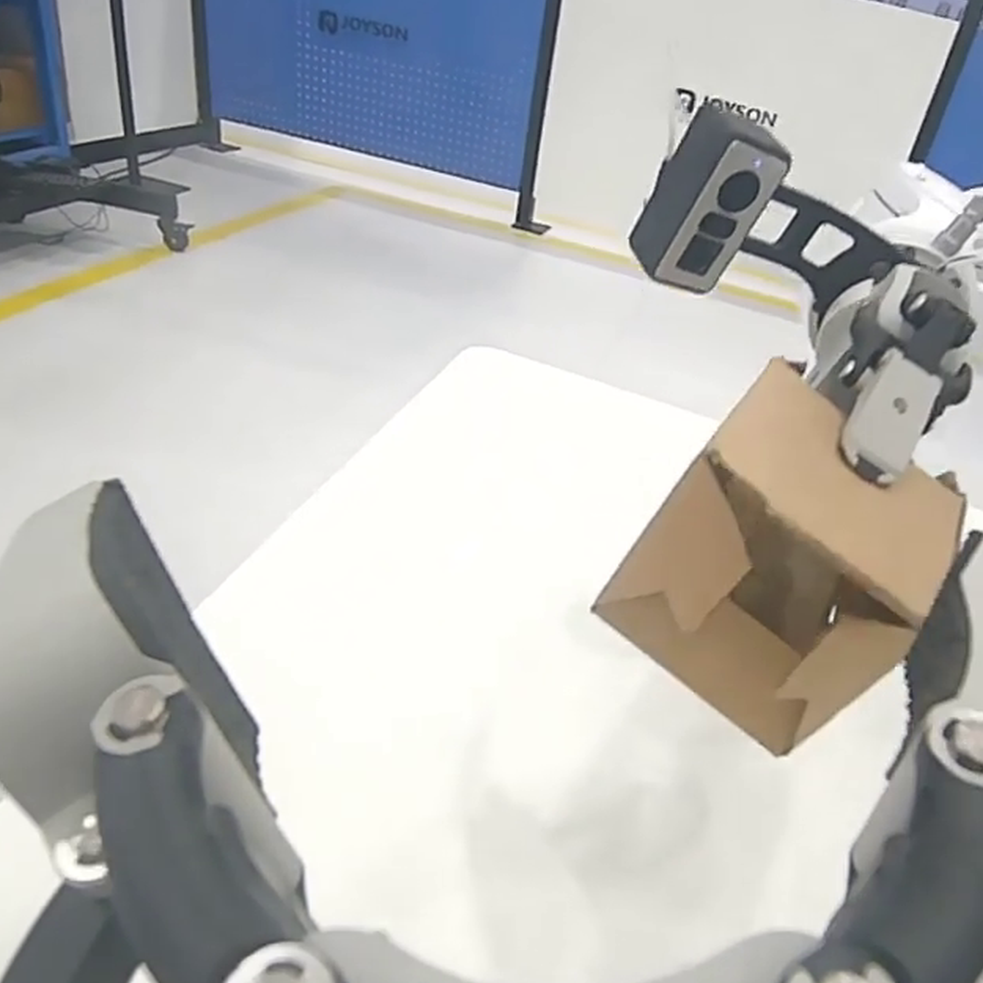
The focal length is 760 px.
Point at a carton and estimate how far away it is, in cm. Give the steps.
Location: (776, 582)
Edge pixels: (697, 694), (861, 475)
Span in pixels = sqrt((861 - 697)^2 + (694 - 475)^2) = 274 px
True span ≈ 8.9 cm
Depth = focal length * true span / span in pixels = 760 * 8.9 / 274 = 24.7 cm
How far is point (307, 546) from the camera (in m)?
0.480
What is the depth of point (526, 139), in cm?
303.3
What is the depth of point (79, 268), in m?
2.143
